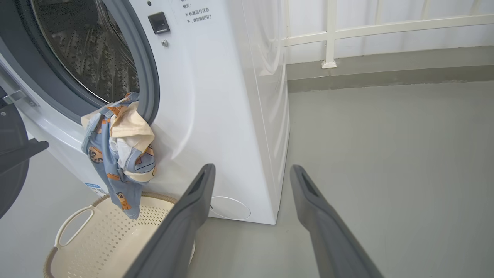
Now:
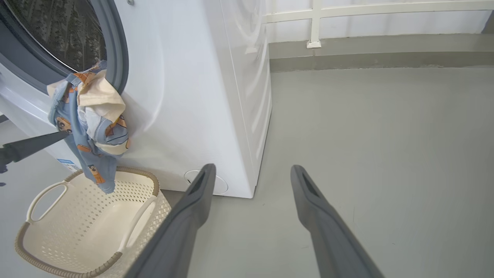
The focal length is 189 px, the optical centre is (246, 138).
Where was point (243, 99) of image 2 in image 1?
[267, 127]
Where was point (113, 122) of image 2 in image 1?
[143, 152]
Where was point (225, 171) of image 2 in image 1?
[248, 195]
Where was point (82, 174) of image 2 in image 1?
[109, 199]
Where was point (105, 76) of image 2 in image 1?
[136, 108]
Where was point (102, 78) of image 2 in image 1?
[134, 111]
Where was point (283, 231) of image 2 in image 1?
[309, 262]
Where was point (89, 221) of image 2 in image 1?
[112, 245]
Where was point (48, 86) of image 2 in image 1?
[82, 117]
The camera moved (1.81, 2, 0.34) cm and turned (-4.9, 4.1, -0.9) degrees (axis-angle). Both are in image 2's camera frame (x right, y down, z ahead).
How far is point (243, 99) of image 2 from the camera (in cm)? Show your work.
Match in image 1: (267, 127)
Lens distortion: small
With the camera's turn undone = (267, 127) rotated by (4.9, -4.1, 0.9) degrees = (254, 111)
Shift in y = 111 - 99 = 12 px
Pixels from centre = 111 - 138 = -27 px
Depth = (focal length × move down - pixels from centre × move ahead) / shift = (189 × 2 - (-27) × 0.34) / 12 = (378 - (-9.18)) / 12 = 387.18 / 12 = 32.3 cm
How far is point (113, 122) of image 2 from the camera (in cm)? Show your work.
Match in image 1: (143, 152)
Lens distortion: small
With the camera's turn undone = (143, 152) rotated by (4.9, -4.1, 0.9) degrees = (125, 134)
Shift in x = 125 - 113 = 12 px
Pixels from centre = 125 - 246 = -121 px
Depth = (focal length × move right - pixels from centre × move ahead) / shift = (189 × 1.81 - (-121) × 0.34) / 12 = (342.09 - (-41.14)) / 12 = 383.23 / 12 = 31.9 cm
